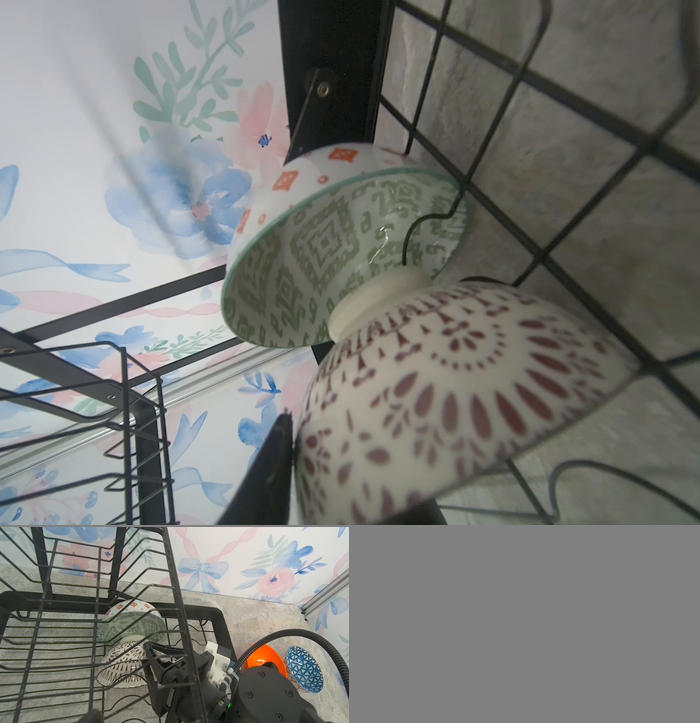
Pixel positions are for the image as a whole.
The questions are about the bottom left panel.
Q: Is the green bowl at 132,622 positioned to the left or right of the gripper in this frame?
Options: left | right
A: left
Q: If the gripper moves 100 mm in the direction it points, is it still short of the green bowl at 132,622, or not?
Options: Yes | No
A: Yes
